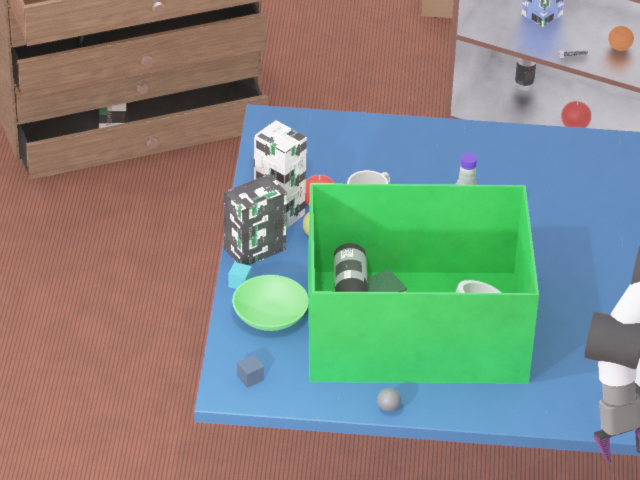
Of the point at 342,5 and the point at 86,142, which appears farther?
the point at 342,5

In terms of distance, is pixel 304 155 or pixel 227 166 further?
pixel 227 166

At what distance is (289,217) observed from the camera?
14.976 ft

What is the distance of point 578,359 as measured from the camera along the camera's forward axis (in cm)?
432.0

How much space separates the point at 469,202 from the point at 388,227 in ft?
0.531

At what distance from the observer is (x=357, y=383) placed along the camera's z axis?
4.259m

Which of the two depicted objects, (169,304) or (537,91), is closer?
(169,304)

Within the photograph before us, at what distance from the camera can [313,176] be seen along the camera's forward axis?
4.605 metres

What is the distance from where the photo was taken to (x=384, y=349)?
4.207 m

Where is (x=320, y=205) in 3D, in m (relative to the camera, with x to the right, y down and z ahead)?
(0.001, -0.064, 4.368)

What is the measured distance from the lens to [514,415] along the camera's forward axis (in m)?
4.208

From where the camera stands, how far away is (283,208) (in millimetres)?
4452

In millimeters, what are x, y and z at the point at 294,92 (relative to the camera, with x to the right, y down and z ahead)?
(-66, -379, 6016)

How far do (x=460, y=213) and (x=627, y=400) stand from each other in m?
0.623

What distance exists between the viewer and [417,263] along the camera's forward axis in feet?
14.661

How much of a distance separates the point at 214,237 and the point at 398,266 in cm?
118.5

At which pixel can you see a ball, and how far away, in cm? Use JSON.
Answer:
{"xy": [389, 399], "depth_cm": 417.8}

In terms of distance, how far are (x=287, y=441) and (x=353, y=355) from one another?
91.3cm
